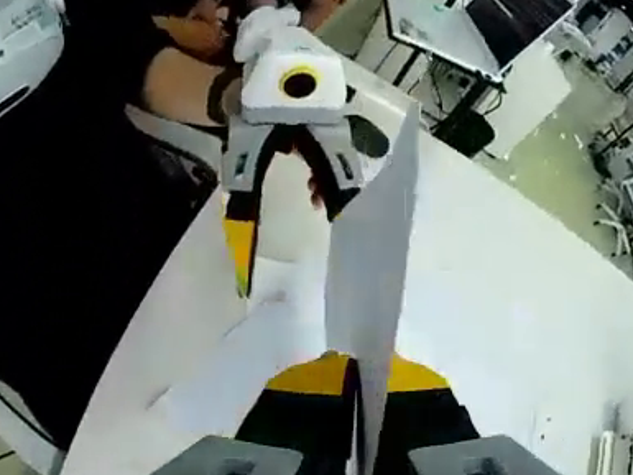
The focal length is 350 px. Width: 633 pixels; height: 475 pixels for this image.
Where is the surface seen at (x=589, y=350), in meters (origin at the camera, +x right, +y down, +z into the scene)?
(0.542, 0.255, 0.518)

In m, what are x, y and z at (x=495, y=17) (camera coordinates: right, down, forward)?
(0.415, -0.516, 0.613)

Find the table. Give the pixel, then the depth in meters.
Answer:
(518, 293), 0.522 meters

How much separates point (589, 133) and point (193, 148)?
5.196 m

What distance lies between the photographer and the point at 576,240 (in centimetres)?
67.6

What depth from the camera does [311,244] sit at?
0.436 m

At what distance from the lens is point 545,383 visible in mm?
447

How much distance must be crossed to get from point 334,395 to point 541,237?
0.712m

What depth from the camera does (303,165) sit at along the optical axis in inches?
19.39

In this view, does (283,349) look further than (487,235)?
No

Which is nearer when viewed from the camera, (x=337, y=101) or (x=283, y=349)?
(x=337, y=101)

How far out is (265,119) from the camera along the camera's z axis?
0.789ft

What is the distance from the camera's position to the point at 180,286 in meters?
0.356

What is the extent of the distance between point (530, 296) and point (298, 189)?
0.442 meters

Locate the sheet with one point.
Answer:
[370, 252]

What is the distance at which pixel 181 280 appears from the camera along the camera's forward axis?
0.359m

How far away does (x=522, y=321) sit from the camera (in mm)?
493

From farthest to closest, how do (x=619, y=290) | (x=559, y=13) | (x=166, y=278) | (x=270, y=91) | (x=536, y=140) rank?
(x=536, y=140), (x=619, y=290), (x=559, y=13), (x=166, y=278), (x=270, y=91)

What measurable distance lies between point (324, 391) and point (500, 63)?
2.425 feet
